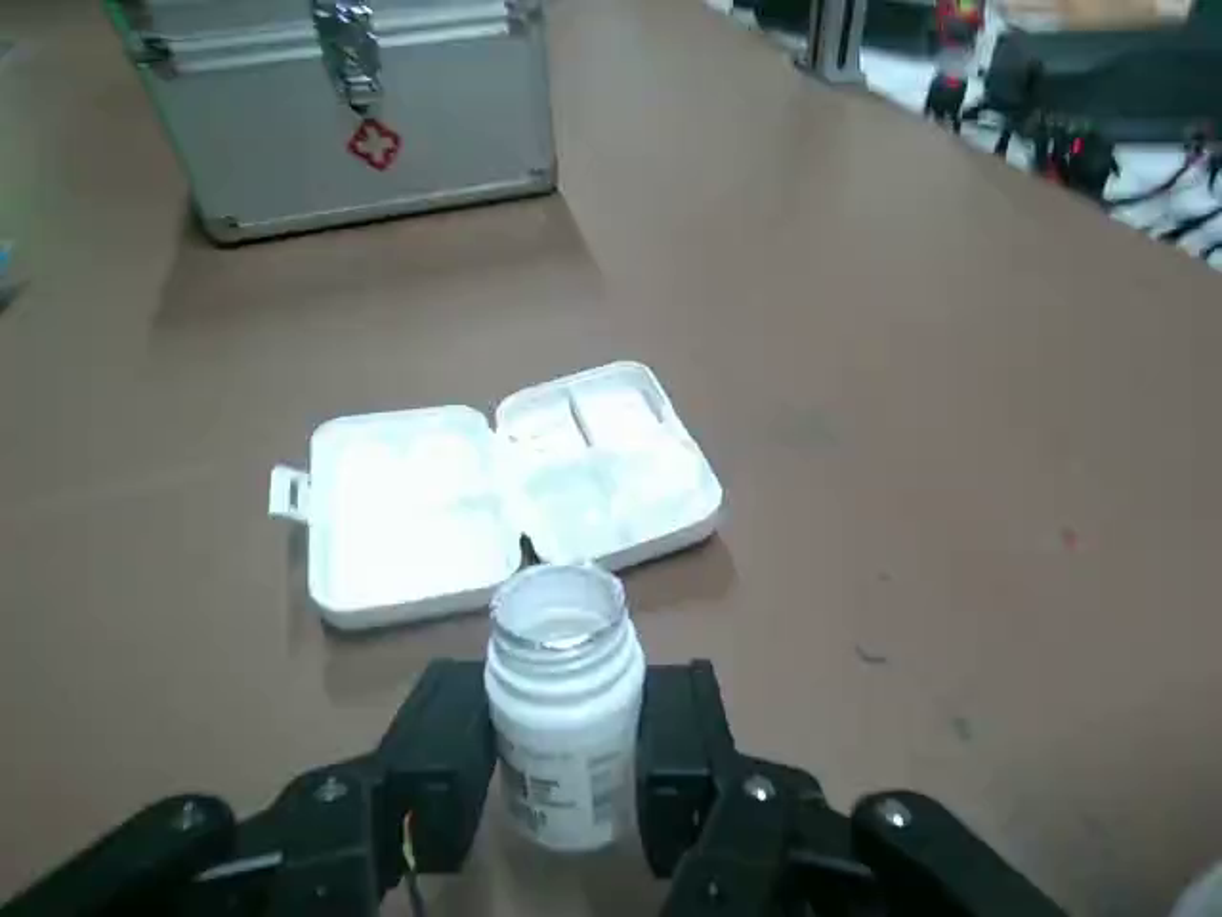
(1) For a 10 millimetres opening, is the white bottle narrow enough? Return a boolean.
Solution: false
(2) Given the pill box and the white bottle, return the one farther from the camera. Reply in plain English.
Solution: The pill box is deeper.
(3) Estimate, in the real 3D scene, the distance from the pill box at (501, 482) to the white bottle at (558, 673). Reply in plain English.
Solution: Around 186 millimetres.
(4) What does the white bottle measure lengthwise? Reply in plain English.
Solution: Looks like 55 millimetres.
